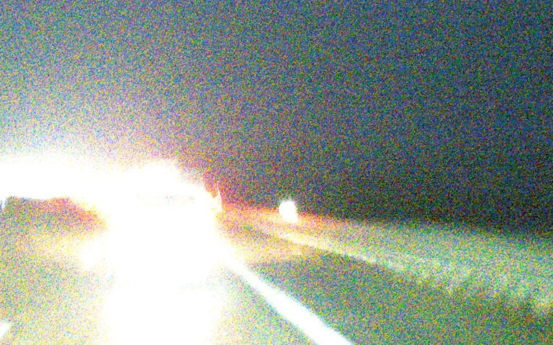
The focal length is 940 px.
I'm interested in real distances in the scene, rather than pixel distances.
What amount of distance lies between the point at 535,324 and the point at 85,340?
6340 mm

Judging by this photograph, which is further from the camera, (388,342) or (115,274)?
(115,274)

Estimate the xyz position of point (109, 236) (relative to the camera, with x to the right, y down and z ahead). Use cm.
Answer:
(-275, 101, 1529)

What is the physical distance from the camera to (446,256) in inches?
720

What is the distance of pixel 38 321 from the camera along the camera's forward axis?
1175 centimetres

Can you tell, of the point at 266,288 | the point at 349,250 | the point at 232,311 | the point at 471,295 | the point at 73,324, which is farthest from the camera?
the point at 349,250

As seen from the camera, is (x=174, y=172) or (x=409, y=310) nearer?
(x=409, y=310)

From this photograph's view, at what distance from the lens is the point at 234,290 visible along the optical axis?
613 inches

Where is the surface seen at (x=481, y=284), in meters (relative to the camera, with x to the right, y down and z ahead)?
(3.51, 1.84, 16.62)

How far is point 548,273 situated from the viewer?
44.5ft

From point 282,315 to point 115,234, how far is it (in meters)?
3.67

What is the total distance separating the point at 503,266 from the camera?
593 inches

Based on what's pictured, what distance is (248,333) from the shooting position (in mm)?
11336

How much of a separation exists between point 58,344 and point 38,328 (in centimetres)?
141

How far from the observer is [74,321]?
11.8 meters

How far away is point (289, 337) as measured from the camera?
1088 cm

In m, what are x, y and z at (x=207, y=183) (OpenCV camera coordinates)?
(-1.17, 0.18, 15.98)

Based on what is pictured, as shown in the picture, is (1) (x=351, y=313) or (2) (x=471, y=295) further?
(2) (x=471, y=295)

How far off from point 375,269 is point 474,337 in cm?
1083

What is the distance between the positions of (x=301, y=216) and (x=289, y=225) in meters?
0.62

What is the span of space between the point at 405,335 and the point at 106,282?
581 cm

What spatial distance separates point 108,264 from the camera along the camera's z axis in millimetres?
15458

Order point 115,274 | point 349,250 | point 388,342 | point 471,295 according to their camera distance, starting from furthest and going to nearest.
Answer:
1. point 349,250
2. point 471,295
3. point 115,274
4. point 388,342
